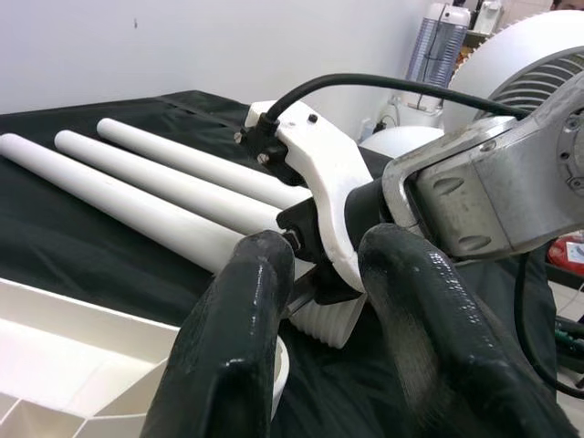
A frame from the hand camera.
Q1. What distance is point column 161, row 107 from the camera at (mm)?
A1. around 633 mm

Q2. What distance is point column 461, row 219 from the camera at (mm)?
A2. around 159 mm

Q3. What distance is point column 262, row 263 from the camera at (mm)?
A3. around 77 mm

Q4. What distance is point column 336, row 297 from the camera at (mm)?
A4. around 210 mm

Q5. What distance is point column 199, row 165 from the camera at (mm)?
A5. around 410 mm

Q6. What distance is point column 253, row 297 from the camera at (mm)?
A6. around 66 mm

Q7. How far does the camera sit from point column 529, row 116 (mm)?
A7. around 149 mm

